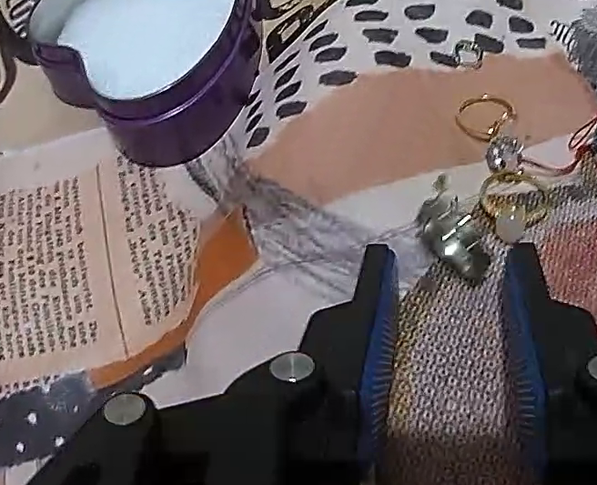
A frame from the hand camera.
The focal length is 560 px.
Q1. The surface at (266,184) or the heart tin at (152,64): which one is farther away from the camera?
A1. heart tin at (152,64)

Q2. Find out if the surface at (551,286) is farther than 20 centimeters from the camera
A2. No

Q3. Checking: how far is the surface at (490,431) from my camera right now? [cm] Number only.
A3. 10.9

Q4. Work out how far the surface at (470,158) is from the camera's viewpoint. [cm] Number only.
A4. 15.5

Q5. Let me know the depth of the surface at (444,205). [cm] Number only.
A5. 14.7

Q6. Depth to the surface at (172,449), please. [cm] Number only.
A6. 7.9

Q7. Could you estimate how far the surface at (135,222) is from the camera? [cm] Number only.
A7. 19.4

